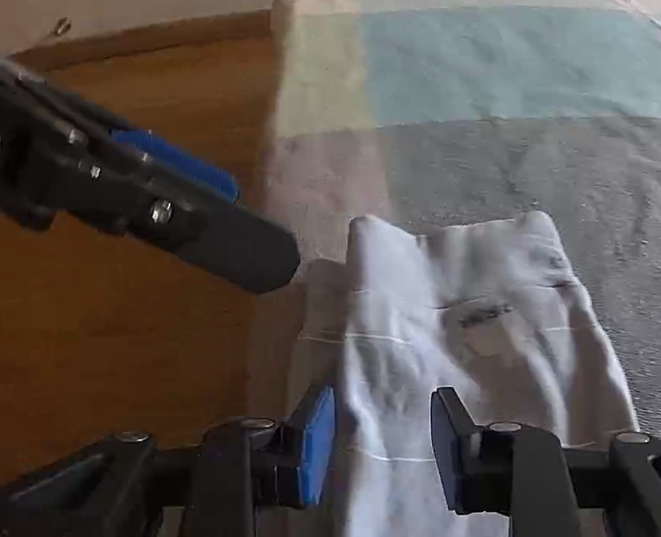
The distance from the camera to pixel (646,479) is 3in.
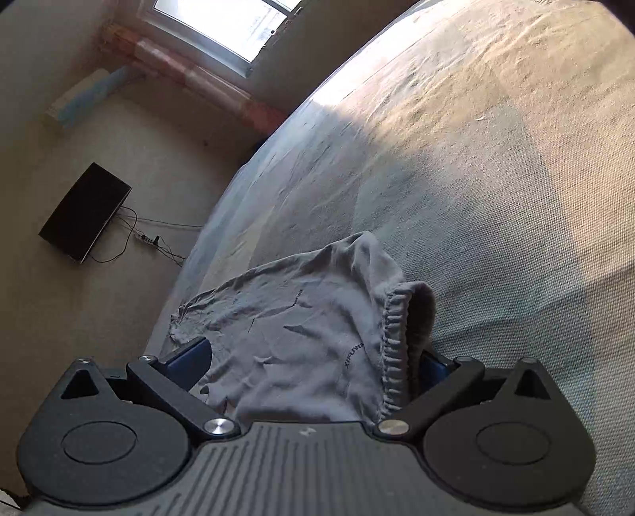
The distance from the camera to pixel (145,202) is 81in.
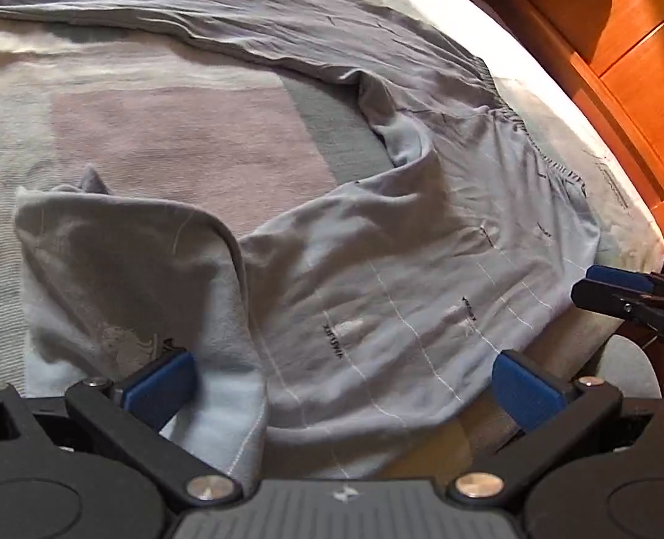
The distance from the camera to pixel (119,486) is 2in.
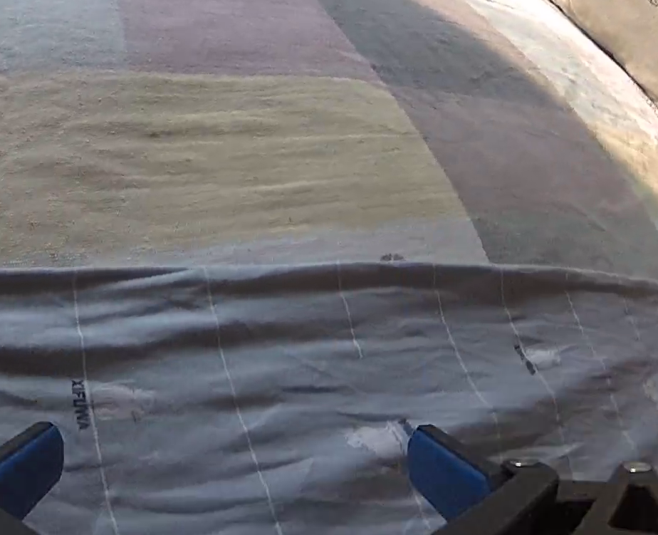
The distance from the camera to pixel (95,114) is 9in.
